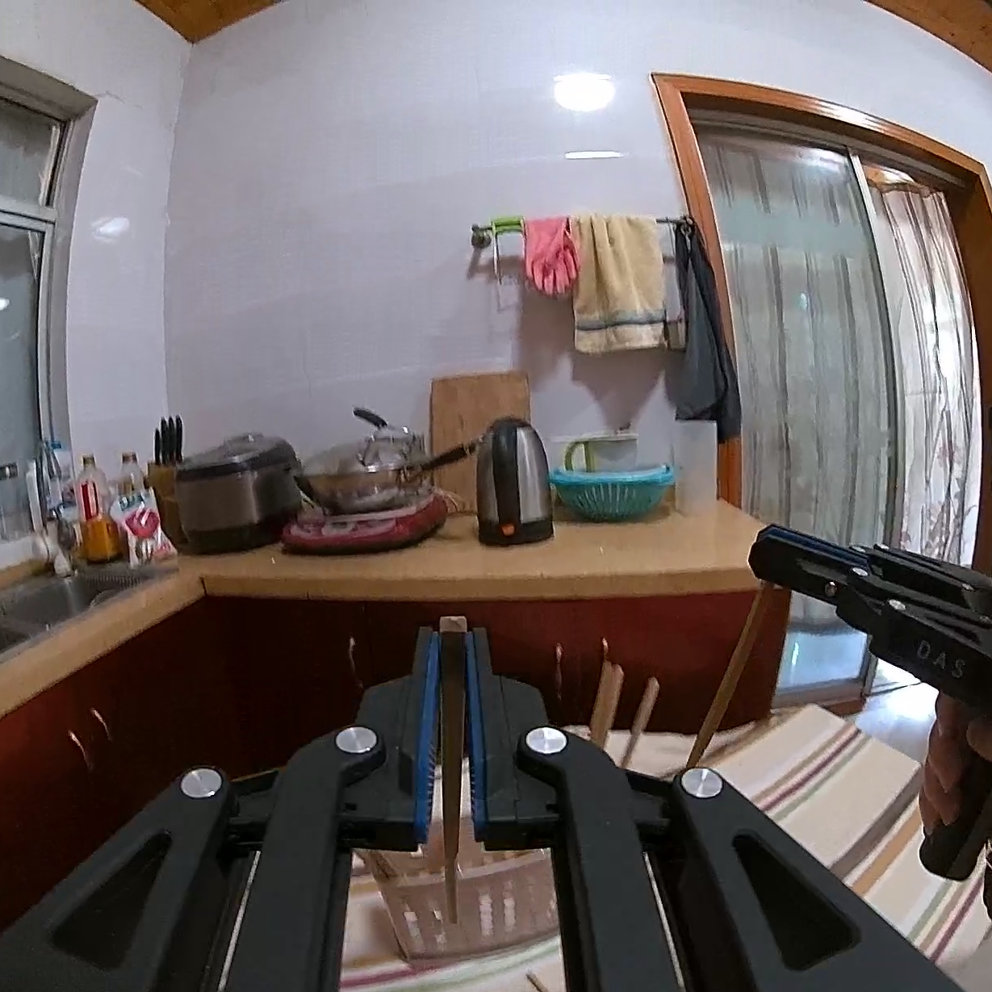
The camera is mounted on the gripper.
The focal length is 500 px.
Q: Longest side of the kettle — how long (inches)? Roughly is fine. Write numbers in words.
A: nine inches
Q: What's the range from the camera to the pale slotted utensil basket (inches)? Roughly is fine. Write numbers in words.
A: eleven inches
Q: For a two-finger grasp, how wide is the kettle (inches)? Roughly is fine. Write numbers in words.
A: five inches
